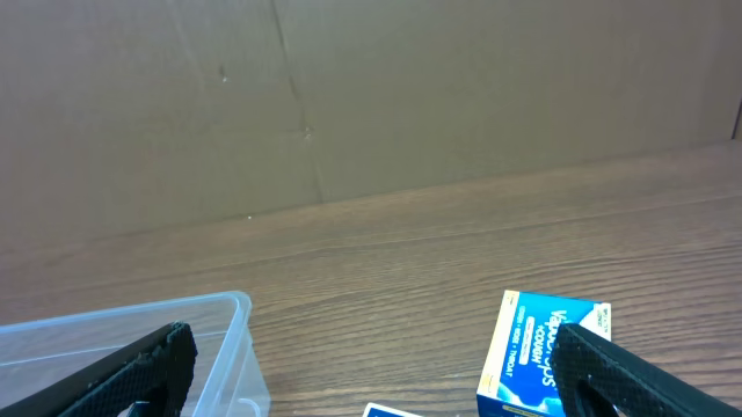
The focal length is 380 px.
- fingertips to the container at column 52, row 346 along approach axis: 5.9 in
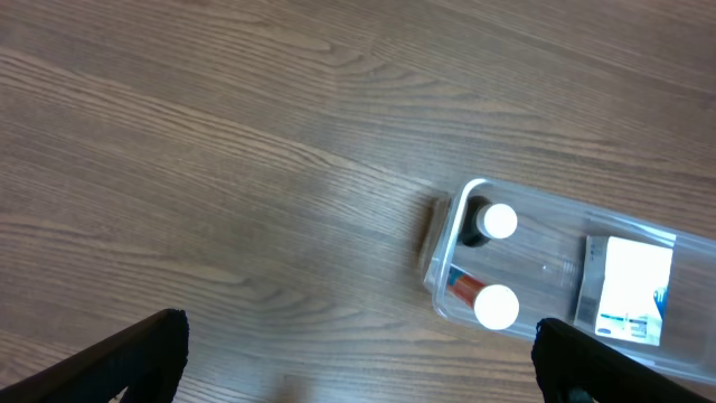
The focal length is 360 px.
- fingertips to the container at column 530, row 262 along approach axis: 11.2 in
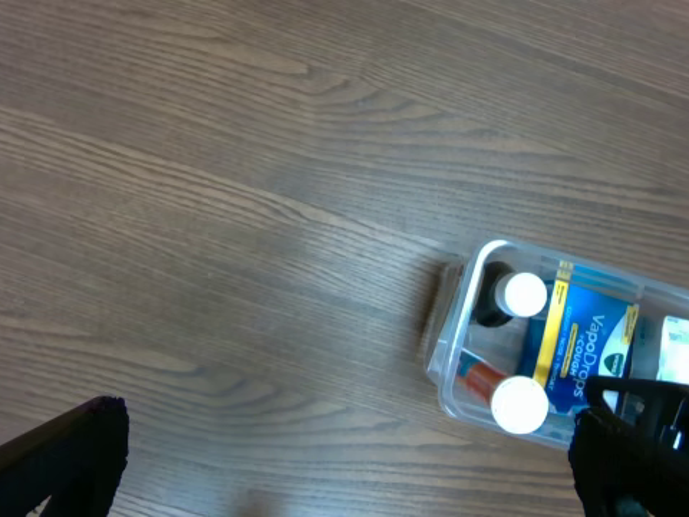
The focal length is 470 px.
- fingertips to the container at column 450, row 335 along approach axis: 7.9 in
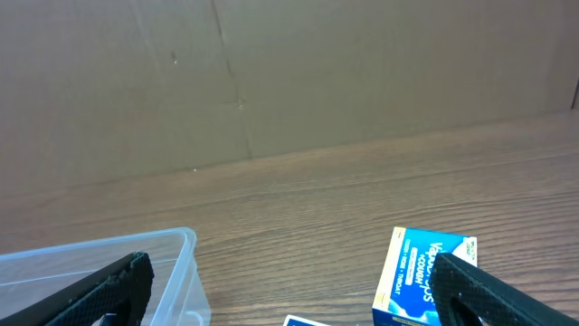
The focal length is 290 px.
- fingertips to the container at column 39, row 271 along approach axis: 5.9 in
